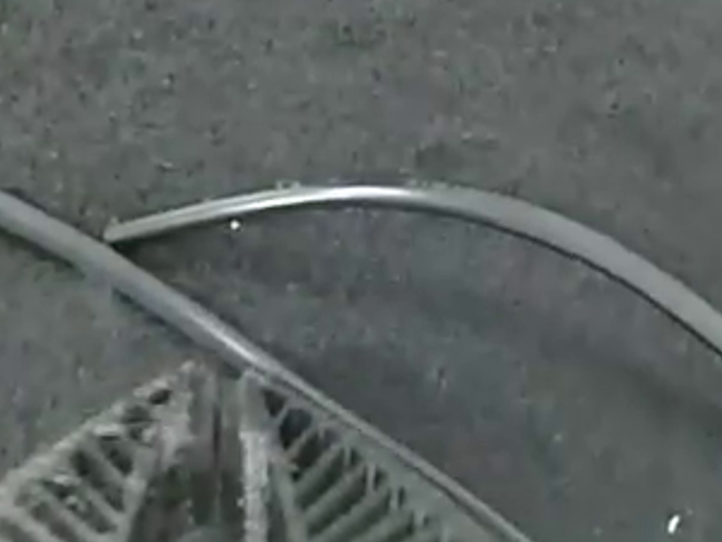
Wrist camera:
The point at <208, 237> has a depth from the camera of 148 mm.
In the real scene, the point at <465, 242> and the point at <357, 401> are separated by 28 mm, point to point.
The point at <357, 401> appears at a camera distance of 150 mm.
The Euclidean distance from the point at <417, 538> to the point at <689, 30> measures 100 mm.
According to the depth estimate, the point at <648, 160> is 164 mm from the camera.
